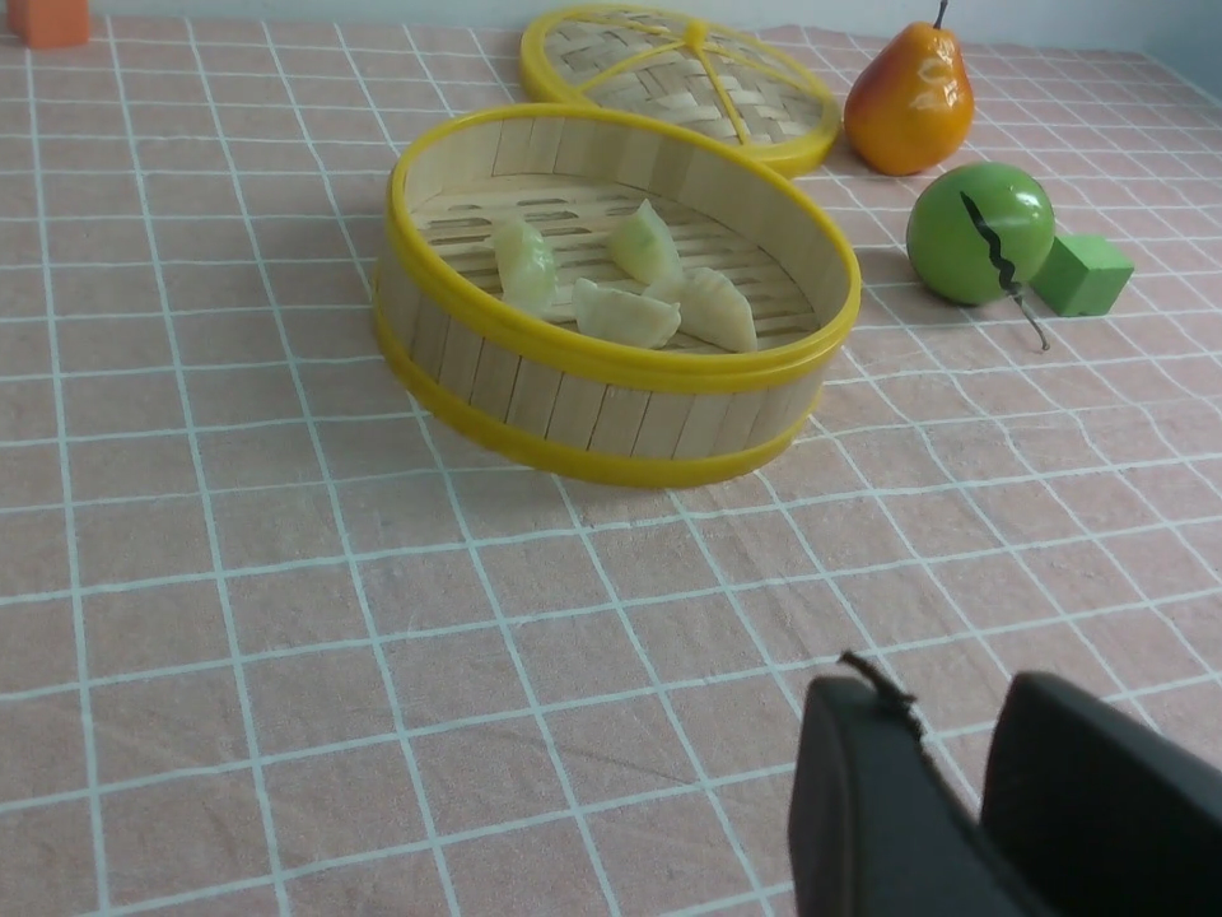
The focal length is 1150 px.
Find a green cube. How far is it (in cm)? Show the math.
Location: (1083, 275)
Edge pixels: (1061, 315), (1104, 239)
Size in the image = √((1104 − 1061)² + (315 − 239)²) = 87 px
True size ≈ 5.1 cm
Distance from the camera = focal length × true size ÷ size in the image = 1150 × 5.1 ÷ 87 = 67.4 cm
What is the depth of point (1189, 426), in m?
0.64
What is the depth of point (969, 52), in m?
1.03
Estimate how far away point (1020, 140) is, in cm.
90.3
